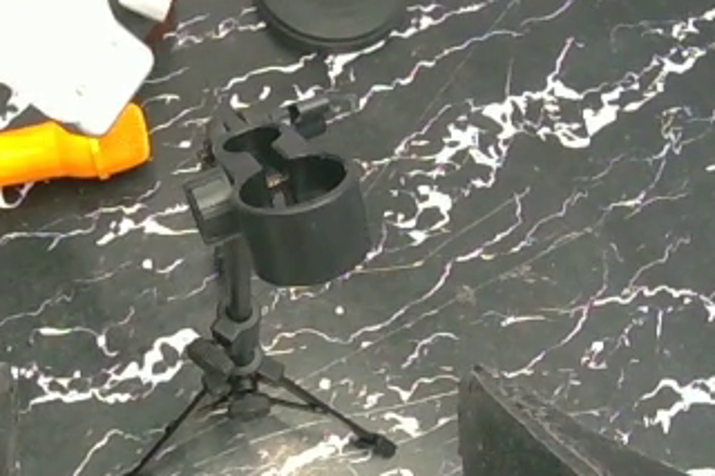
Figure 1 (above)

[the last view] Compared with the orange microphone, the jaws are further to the right in the image.
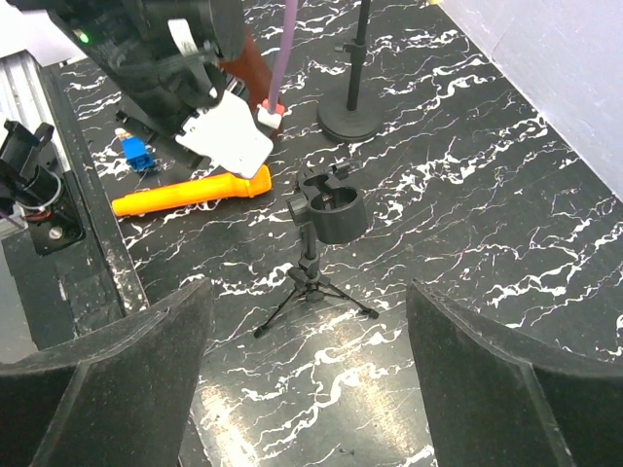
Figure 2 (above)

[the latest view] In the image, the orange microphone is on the left.
